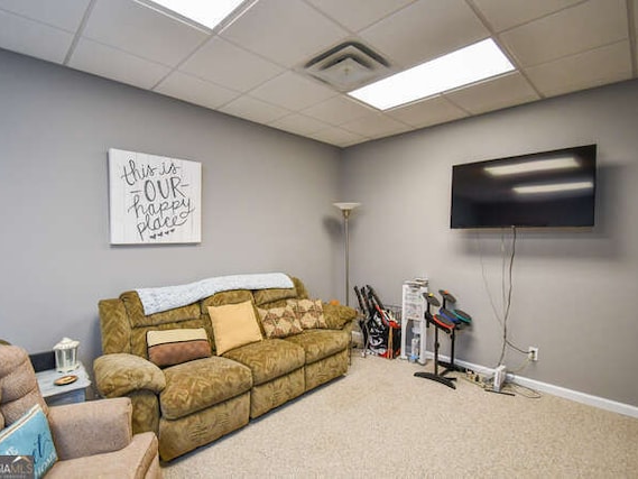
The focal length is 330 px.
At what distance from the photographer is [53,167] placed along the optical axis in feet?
8.13

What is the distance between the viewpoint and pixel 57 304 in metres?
2.50

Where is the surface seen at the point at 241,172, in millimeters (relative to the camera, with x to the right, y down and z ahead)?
(-843, -736, 3623)

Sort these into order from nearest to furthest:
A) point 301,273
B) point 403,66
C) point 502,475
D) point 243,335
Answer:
point 502,475
point 403,66
point 243,335
point 301,273

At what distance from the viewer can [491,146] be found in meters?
3.39

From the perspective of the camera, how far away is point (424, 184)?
3895 millimetres

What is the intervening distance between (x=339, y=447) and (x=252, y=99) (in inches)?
115

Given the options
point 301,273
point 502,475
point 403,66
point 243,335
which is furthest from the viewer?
point 301,273

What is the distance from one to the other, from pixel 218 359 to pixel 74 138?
203 centimetres

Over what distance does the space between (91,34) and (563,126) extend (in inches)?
147

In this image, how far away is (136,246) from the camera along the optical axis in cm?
287

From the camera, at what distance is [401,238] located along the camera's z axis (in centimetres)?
412

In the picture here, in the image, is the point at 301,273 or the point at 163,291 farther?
the point at 301,273

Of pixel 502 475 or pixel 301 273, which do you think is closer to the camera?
pixel 502 475

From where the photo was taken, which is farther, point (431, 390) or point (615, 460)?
point (431, 390)

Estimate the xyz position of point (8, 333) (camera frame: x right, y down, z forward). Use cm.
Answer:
(-215, 65, 232)

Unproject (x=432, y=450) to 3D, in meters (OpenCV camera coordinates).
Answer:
(0.76, 1.41, 2.20)

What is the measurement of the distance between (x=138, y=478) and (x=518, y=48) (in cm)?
320

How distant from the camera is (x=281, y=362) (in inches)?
105

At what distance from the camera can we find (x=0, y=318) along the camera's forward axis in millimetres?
2286

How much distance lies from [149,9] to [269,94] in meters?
1.22

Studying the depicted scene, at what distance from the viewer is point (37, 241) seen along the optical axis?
2.42 metres

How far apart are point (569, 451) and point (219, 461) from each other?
2.31 meters
